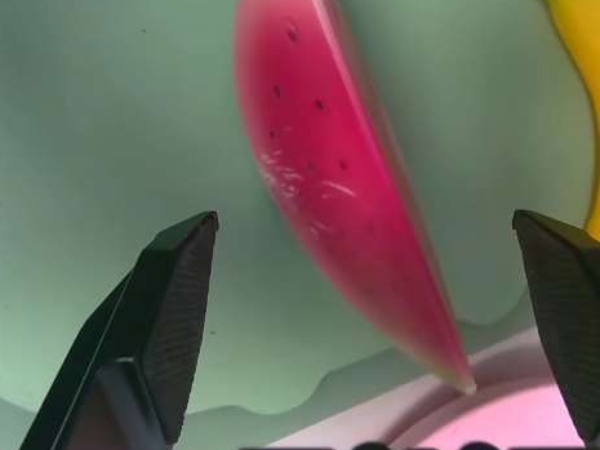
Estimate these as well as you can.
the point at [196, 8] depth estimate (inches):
6.1
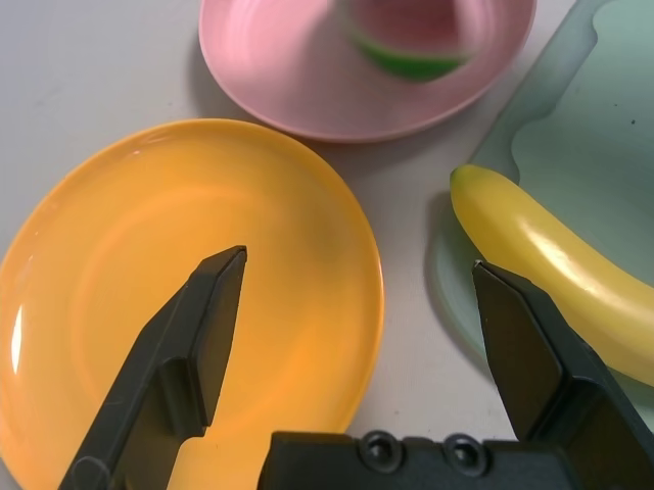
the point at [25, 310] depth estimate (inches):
8.6
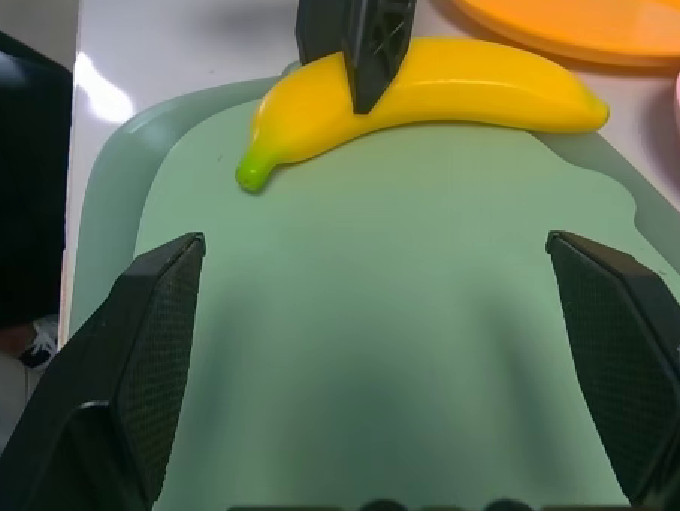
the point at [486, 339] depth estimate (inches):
7.2
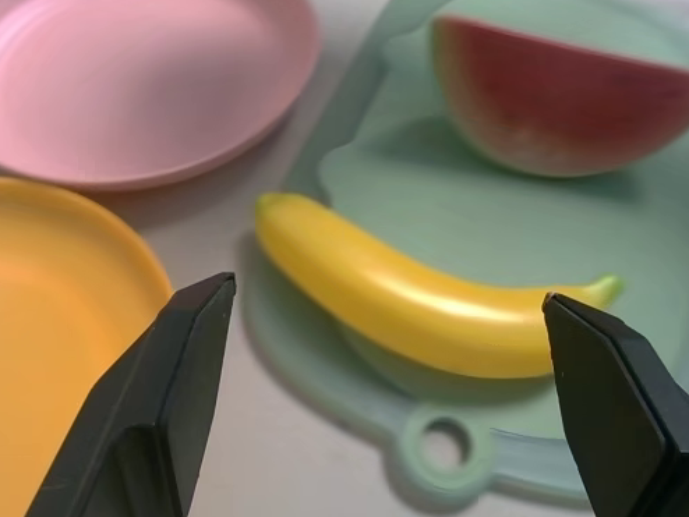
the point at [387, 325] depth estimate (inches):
8.2
